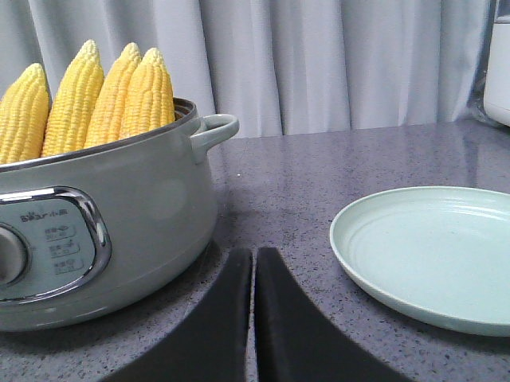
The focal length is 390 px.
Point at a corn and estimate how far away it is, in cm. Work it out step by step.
Pixel: (76, 99)
Edge pixels: (56, 94), (94, 106)
Apparent size = sqrt((94 - 56)^2 + (106 - 94)^2) = 40 px
True size ≈ 3.8 cm
Distance = focal length * true size / apparent size = 390 * 3.8 / 40 = 37.0 cm
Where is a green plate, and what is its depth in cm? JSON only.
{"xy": [430, 255], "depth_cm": 32.7}
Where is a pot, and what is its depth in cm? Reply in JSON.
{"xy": [152, 216], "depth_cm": 28.3}
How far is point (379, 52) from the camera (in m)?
0.705
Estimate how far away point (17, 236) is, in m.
0.240
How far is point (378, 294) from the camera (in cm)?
26.5
